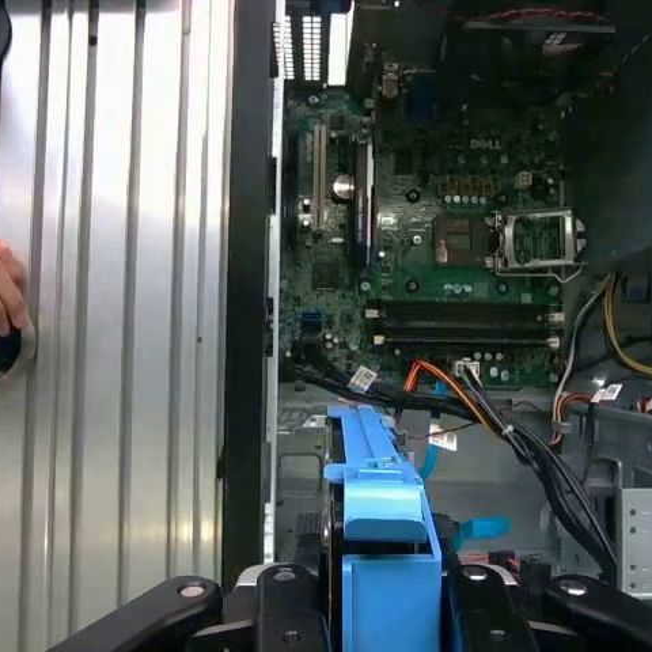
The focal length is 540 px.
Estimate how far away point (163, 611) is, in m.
0.10
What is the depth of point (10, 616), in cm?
43.6
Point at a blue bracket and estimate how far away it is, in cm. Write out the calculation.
Pixel: (390, 591)
Edges: (344, 533), (432, 524)
Size in pixels = √((432 - 344)² + (533 - 524)²) = 88 px
Real size ≈ 1.9 cm
Distance from the camera = focal length × real size / size in pixels = 540 × 1.9 / 88 = 11.7 cm
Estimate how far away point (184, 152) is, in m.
0.46
